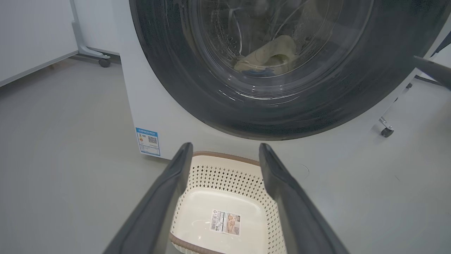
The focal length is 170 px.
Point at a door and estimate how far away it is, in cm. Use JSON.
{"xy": [197, 88], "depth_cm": 34.7}
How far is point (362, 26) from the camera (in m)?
0.279
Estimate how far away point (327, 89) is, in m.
0.330
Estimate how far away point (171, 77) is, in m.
0.331
